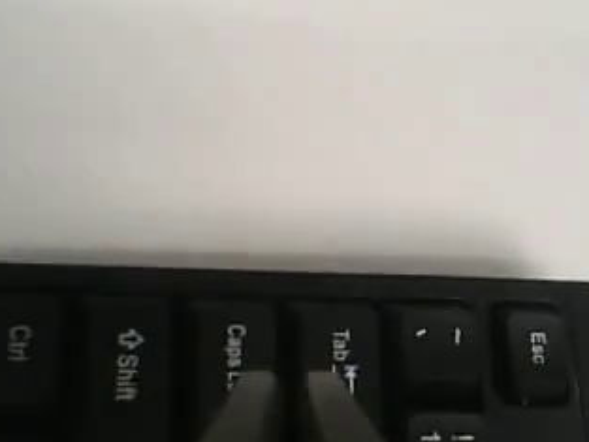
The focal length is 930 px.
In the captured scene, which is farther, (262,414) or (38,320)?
(38,320)

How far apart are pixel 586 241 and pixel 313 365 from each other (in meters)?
0.080

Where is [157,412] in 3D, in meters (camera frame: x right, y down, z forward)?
(-0.023, 0.033, 0.158)

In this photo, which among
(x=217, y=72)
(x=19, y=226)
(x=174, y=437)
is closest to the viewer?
(x=174, y=437)

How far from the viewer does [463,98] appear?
0.216 meters

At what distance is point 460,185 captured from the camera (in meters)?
0.209

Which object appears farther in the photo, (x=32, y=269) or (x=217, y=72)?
(x=217, y=72)

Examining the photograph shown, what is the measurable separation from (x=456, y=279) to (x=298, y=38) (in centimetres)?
6.9

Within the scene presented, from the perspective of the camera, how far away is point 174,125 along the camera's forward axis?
0.199 m

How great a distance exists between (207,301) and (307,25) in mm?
78

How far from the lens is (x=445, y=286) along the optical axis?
0.179 meters

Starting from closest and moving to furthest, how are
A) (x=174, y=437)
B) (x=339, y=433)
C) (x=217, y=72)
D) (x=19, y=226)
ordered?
(x=339, y=433), (x=174, y=437), (x=19, y=226), (x=217, y=72)

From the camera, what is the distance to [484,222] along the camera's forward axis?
0.678ft

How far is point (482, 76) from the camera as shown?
219 millimetres

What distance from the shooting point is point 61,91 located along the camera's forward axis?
0.196 m

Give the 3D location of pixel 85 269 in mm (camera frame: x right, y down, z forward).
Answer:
(-38, 9, 169)

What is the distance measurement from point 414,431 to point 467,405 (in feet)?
0.039

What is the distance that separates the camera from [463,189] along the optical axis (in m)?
0.208

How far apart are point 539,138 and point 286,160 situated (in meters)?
0.061

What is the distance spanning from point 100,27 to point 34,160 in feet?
0.114

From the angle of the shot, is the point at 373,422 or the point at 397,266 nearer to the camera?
the point at 373,422

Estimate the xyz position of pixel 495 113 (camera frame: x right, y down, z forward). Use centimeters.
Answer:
(4.7, -2.5, 21.7)

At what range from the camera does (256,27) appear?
0.693 feet
